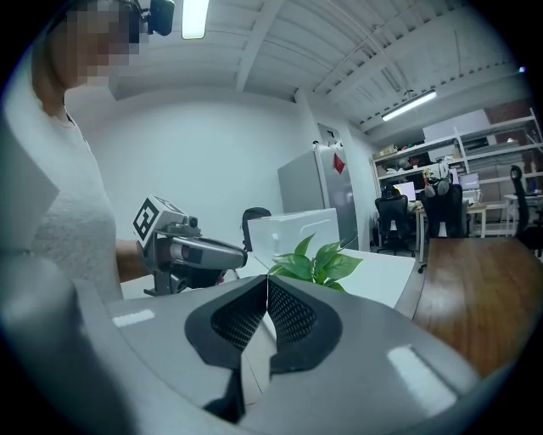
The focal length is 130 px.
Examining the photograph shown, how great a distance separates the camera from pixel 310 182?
39.88 inches

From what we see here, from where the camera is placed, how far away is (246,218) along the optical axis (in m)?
1.034

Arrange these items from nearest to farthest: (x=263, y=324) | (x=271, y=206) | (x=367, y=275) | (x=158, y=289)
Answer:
(x=158, y=289), (x=263, y=324), (x=367, y=275), (x=271, y=206)

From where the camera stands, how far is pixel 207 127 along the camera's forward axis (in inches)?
45.04

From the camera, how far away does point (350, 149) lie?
178.1 cm

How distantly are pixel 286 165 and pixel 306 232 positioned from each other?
950 millimetres

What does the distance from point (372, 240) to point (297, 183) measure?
7.304ft

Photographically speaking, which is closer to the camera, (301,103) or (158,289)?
(158,289)

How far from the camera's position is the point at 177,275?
167 millimetres

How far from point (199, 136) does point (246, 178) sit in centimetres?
67.4

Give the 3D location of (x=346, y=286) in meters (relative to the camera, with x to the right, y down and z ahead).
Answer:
(0.258, 0.240, 0.362)

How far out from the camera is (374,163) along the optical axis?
2341mm

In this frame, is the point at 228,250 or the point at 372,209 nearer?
the point at 228,250

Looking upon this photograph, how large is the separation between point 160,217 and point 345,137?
2.507 meters

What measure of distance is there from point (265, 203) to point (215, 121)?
1.092 metres

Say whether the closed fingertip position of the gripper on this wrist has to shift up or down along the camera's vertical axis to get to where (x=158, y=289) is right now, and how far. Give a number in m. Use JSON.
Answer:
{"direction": "down", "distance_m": 0.075}

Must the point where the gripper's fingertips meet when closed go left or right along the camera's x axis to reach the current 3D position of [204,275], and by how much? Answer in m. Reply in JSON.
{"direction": "left", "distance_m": 0.102}

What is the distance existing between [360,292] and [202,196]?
4.153 ft

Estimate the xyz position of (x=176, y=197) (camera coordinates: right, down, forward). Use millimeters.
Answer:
(-837, -158, 1012)

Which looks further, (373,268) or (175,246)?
(373,268)

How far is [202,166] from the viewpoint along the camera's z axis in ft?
3.657

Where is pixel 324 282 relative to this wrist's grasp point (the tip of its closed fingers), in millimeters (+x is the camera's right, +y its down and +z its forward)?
(116, 81, 122)

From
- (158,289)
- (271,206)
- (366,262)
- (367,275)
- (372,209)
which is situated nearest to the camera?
(158,289)

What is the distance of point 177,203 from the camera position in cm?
101.2

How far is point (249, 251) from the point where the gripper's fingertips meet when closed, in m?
0.933

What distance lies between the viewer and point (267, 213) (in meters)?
1.072

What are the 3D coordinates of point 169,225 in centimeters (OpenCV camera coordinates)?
(-16.7, 1.7, 18.2)
